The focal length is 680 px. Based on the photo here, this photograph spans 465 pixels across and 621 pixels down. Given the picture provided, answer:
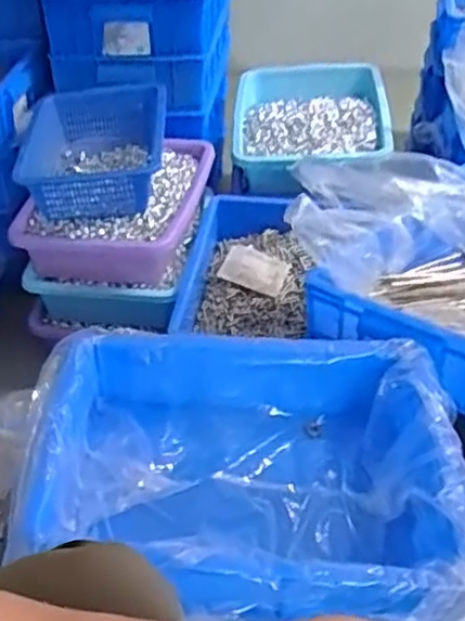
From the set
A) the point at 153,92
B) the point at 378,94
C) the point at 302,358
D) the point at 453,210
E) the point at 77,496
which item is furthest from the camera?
the point at 378,94

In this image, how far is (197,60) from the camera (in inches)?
49.92

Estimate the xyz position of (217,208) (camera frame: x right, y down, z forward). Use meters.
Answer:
(-0.033, -0.180, 1.279)

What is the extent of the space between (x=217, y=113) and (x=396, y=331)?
0.853m

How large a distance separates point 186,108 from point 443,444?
2.731ft

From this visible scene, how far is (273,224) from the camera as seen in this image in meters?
1.300

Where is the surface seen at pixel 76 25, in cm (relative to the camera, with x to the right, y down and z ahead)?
(-28.0, -49.9, 123.9)

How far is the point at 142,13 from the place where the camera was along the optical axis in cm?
119.9

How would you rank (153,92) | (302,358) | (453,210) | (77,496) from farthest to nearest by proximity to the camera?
1. (153,92)
2. (453,210)
3. (302,358)
4. (77,496)

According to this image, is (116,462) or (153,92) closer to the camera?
(116,462)

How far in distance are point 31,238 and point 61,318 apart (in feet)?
0.554

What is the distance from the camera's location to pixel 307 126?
139.3 centimetres

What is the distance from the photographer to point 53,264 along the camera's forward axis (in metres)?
1.142

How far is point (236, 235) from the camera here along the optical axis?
1300mm

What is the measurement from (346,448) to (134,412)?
10.29 inches

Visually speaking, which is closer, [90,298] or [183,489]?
[183,489]

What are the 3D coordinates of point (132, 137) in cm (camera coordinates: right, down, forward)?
(-19.0, -31.8, 130.0)

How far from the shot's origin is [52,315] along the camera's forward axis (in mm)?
1213

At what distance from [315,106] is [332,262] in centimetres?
58.6

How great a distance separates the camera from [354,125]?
1.389 m

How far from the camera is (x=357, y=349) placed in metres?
0.841

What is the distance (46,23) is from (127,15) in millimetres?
163

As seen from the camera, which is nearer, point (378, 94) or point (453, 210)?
point (453, 210)
